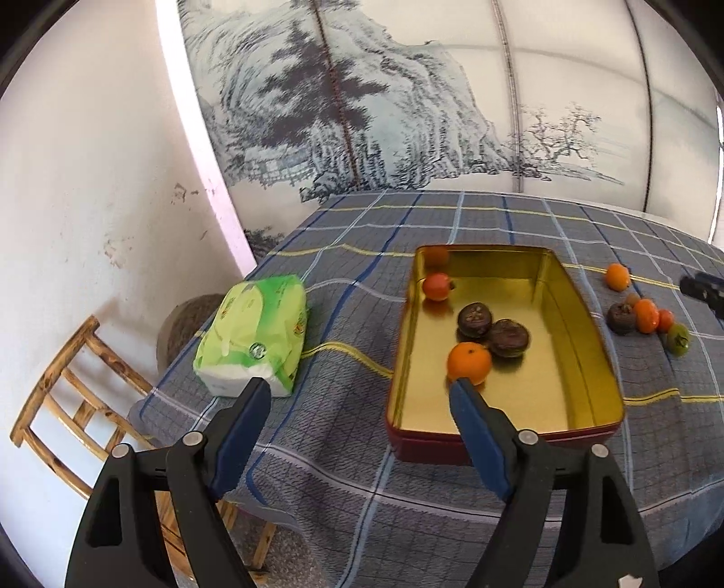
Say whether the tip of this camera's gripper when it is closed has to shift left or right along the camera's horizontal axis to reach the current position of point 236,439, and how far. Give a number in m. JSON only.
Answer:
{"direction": "left", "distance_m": 0.038}

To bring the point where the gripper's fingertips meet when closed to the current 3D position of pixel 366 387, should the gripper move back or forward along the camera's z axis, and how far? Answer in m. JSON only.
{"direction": "forward", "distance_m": 0.101}

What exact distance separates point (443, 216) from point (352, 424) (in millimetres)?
446

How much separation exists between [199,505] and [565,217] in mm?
662

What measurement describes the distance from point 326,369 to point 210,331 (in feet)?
0.420

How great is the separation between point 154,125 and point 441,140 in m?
0.938

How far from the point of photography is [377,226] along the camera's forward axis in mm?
523

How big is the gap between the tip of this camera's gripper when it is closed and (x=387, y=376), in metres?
0.121

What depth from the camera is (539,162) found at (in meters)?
0.610

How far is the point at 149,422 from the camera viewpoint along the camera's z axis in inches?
9.45

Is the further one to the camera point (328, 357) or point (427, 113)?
point (427, 113)

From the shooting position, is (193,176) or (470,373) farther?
(193,176)

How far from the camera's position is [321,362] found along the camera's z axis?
0.800ft

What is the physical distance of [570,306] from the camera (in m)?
0.228

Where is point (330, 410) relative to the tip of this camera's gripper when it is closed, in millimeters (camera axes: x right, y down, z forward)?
(-22, 44, 73)

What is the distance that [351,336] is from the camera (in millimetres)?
264

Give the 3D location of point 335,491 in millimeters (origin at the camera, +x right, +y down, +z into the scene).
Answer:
(-17, 134, 169)

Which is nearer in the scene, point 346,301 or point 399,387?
point 399,387

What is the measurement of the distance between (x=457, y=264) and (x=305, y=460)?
0.275 m

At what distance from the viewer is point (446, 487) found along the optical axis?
0.159 metres

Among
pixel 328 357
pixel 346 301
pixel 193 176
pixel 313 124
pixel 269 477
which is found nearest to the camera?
pixel 269 477

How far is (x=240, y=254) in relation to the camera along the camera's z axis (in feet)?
3.525

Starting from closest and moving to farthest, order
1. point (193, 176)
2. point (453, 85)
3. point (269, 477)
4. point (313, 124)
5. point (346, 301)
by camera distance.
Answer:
point (269, 477) → point (346, 301) → point (453, 85) → point (313, 124) → point (193, 176)

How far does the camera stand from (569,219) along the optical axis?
0.439 metres

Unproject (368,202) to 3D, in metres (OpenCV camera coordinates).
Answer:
(0.021, -0.257, 0.653)

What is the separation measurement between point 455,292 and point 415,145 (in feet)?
1.894

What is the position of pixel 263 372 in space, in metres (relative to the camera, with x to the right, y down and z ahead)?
(-0.086, 0.058, 0.232)
